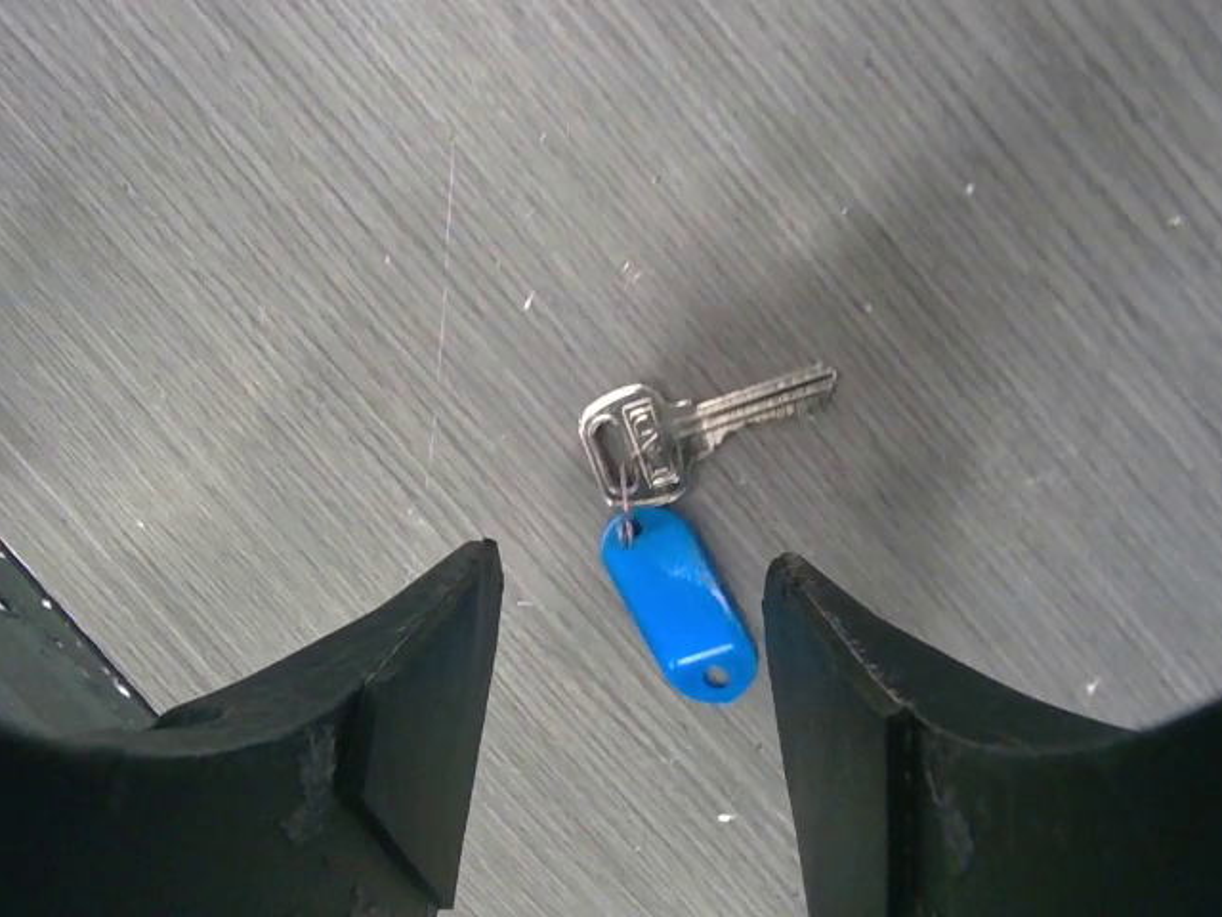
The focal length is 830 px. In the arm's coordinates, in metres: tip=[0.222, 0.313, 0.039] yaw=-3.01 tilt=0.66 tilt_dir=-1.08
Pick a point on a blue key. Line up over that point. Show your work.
Blue key: pixel (674, 593)
Spot straight below the gripper: (660, 527)
Error right in the picture: about 0.003 m
Error up in the picture: about -0.015 m
Picture right, in the arm's axes = (cos(yaw), sin(yaw)) = (cos(-3.01), sin(-3.01)) = (-0.991, -0.131)
Picture up, in the arm's axes = (-sin(yaw), cos(yaw)) = (0.131, -0.991)
Move = error right * picture right + error up * picture up = 0.003 * (-0.991, -0.131) + (-0.015) * (0.131, -0.991) = (-0.005, 0.014) m
New position = tip + move = (0.222, 0.313) + (-0.005, 0.014) = (0.217, 0.327) m
Length of the move = sqrt((-0.005)^2 + 0.014^2) = 0.015 m
Lined up to begin with (within 0.02 m)? 0.015 < 0.02, so yes
